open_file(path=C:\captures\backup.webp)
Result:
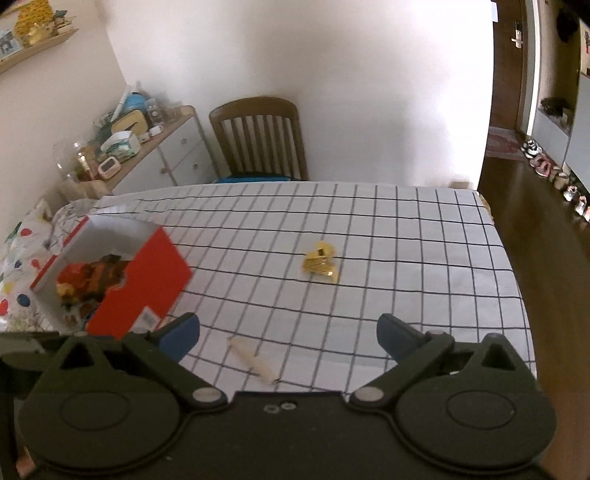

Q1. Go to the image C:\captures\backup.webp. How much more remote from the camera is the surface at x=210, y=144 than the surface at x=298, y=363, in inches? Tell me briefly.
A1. That's about 35.4 in.

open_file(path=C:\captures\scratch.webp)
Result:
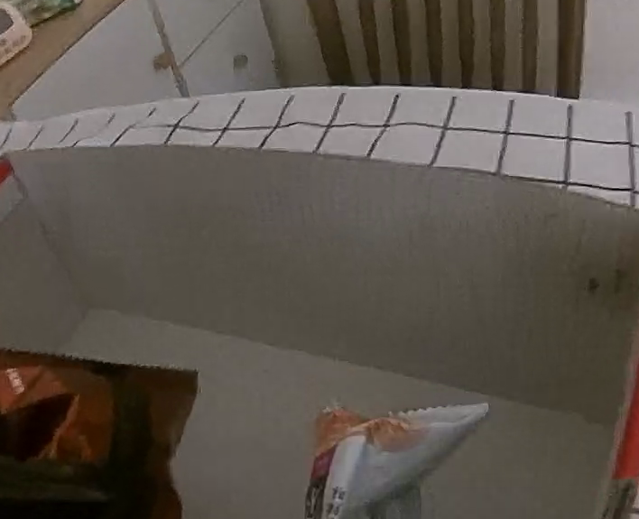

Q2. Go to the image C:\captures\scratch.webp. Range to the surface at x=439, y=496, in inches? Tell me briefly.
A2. Somewhere near 9.0 in.

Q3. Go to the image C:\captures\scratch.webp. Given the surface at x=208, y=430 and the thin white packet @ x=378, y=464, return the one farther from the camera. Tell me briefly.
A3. The more distant is the surface at x=208, y=430.

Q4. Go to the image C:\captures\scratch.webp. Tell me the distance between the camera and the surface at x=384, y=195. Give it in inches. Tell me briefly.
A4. About 8.5 in from the camera.

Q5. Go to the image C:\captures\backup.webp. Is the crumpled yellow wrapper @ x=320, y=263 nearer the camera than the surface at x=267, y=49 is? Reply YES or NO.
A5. YES

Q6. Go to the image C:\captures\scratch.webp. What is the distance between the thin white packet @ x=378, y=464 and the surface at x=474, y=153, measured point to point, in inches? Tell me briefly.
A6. Looks like 11.3 in.

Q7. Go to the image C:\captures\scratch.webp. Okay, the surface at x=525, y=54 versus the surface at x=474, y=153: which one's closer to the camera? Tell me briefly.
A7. The surface at x=474, y=153 is in front.

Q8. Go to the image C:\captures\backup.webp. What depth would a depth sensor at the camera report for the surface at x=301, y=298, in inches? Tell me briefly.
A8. I'd say 13.8 in.

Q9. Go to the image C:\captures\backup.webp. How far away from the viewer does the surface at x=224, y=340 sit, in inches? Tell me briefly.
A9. Maybe 12.9 in.

